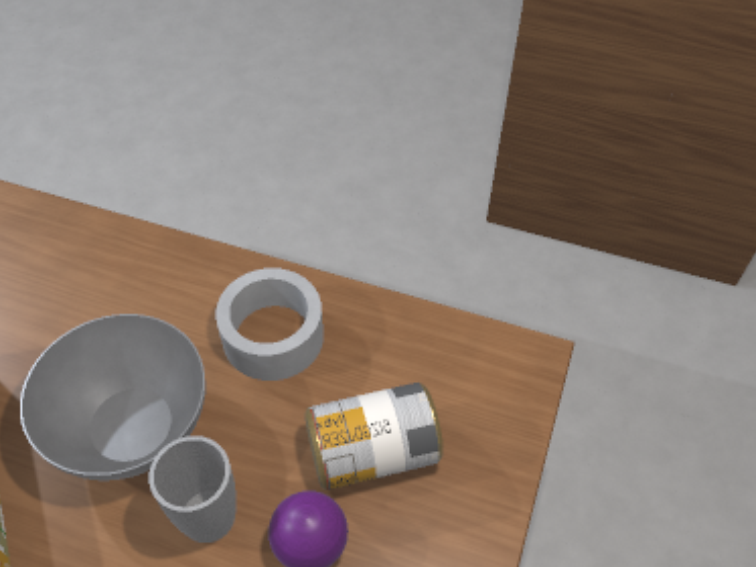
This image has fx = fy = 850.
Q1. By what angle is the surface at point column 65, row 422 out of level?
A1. 48 deg

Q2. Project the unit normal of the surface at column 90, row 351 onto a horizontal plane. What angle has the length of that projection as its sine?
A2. 62 deg

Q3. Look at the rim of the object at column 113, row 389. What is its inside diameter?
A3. 15.7 centimetres

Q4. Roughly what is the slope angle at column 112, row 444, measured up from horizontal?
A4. 1 deg

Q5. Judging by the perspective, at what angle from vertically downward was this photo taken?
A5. 36 deg

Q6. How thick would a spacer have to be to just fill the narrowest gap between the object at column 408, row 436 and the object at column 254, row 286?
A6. 6.2 centimetres

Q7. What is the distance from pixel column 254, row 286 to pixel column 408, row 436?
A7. 23.2 centimetres

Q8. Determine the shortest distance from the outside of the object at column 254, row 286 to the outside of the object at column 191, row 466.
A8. 11.3 centimetres

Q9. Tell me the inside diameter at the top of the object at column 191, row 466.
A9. 5.7 centimetres

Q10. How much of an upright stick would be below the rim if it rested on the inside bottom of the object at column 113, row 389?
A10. 6.7 centimetres

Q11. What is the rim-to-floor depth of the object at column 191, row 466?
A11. 8.9 centimetres

